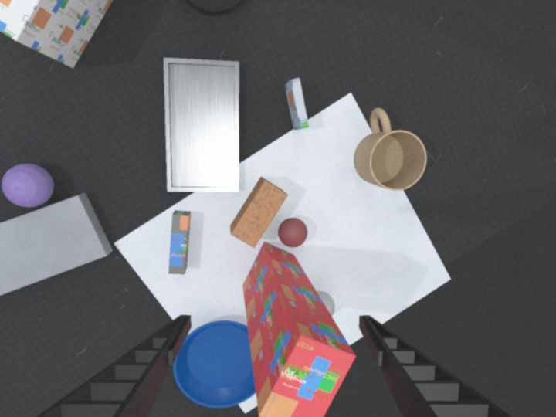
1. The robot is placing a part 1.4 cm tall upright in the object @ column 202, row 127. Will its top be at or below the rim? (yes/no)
no
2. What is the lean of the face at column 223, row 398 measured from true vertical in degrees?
32 deg
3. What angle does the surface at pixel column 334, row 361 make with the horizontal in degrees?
0 deg
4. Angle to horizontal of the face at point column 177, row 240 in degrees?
0 deg
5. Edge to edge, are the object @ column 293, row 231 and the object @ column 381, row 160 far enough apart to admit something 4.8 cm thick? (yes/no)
yes
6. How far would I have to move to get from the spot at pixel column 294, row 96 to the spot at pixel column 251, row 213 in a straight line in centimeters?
14.8 cm
